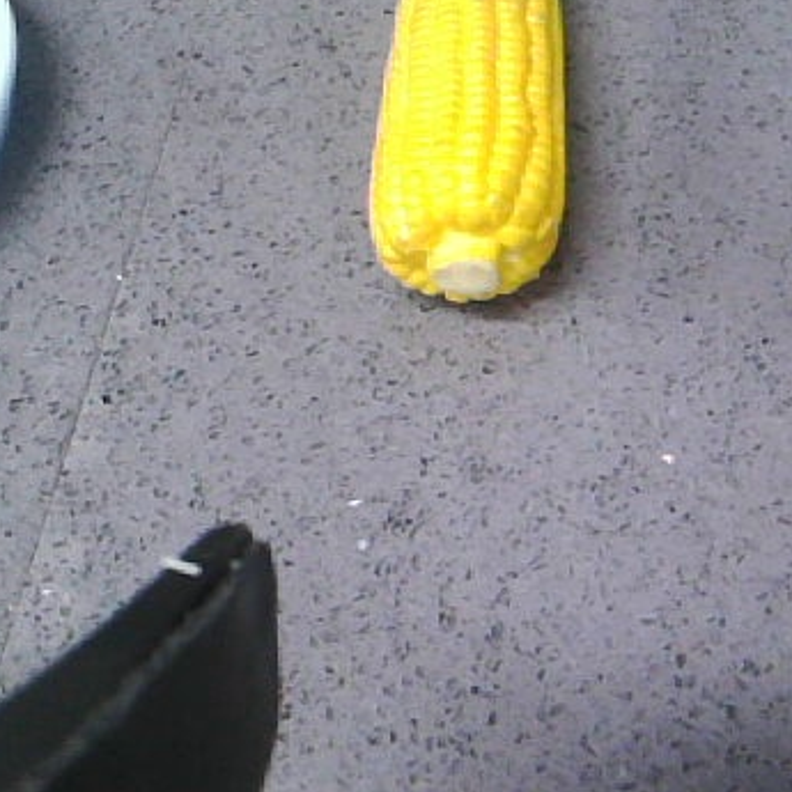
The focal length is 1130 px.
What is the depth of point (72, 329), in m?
0.301
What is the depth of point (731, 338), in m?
0.298
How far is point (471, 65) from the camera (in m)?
0.292
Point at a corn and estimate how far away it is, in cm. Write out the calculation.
Location: (471, 138)
Edge pixels: (386, 65), (561, 65)
Size in the image = 561 - 386 = 175 px
Real size ≈ 4.7 cm
Distance = focal length * real size / size in the image = 1130 * 4.7 / 175 = 30.3 cm
